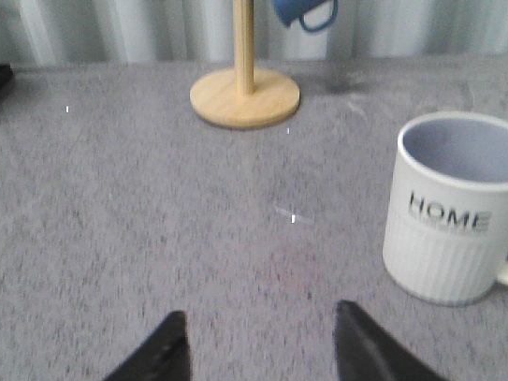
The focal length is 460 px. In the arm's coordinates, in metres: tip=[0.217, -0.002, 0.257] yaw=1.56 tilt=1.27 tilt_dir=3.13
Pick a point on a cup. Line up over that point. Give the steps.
Cup: pixel (461, 211)
Spot straight below the gripper: below the picture
Offset right in the picture ≈ 0.111 m
Offset up in the picture ≈ 0.132 m
Picture right, in the arm's axes = (cos(yaw), sin(yaw)) = (cos(1.56), sin(1.56)) = (0.011, 1.000)
Picture up, in the arm's axes = (-sin(yaw), cos(yaw)) = (-1.000, 0.011)
Move = offset right × picture right + offset up × picture up = 0.111 × (0.011, 1.000) + 0.132 × (-1.000, 0.011) = (-0.131, 0.112) m
Target = tip + move = (0.217, -0.002) + (-0.131, 0.112) = (0.086, 0.110) m
Distance to move = √((-0.131)² + 0.112²) = 0.172 m
Lined up before the move (within 0.02 m)? 0.172 ≥ 0.02, so no
